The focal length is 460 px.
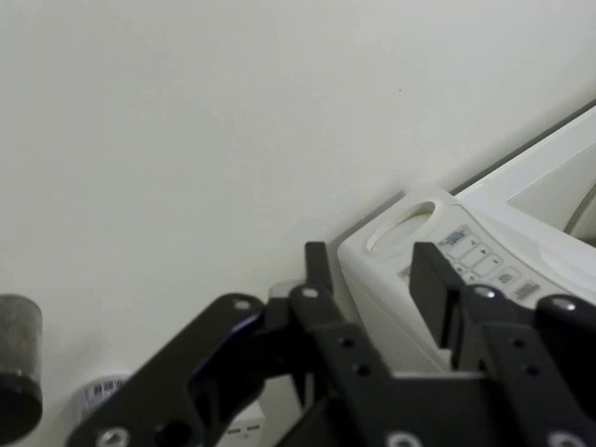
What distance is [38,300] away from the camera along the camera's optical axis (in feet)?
0.979

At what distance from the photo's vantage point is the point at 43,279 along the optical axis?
0.293m

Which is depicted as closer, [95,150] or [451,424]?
[451,424]

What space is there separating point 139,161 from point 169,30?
0.080 meters

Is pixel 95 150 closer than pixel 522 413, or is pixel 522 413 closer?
pixel 522 413

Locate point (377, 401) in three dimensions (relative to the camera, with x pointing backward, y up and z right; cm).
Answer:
(-7.8, -3.0, 1.3)

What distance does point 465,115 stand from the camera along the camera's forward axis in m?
0.384

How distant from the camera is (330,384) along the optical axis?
86 millimetres

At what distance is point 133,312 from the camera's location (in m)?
0.333

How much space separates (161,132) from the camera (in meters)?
0.283

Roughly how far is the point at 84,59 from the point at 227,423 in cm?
21.9

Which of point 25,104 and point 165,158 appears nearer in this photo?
point 25,104

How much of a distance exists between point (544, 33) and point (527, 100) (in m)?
0.054

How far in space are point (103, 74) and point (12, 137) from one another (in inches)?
2.42

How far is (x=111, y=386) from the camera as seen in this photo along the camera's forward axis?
1.125ft

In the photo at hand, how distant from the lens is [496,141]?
0.413m

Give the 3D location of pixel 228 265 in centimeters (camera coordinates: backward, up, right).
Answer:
(-35.0, -3.2, -5.4)

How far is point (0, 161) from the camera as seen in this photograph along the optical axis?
9.93 inches

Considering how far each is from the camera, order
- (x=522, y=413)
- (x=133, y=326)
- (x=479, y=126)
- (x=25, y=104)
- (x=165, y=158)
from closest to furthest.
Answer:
(x=522, y=413)
(x=25, y=104)
(x=165, y=158)
(x=133, y=326)
(x=479, y=126)

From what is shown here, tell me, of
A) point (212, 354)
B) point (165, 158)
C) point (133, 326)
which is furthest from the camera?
point (133, 326)

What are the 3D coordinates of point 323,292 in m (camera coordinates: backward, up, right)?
(-0.129, -0.019, 0.007)

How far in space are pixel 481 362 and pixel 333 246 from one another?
0.282 meters

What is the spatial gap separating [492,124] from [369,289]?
0.189 meters
